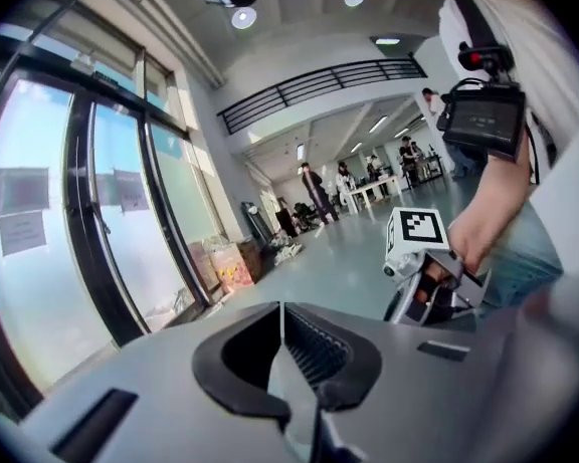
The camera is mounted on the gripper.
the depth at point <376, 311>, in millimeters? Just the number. 646
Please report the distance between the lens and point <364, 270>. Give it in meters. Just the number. 1.076
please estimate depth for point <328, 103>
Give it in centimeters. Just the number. 283.3
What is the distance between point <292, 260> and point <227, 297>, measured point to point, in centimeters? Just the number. 93.3
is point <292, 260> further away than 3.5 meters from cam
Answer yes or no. No
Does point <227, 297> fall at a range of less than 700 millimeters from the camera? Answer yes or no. No
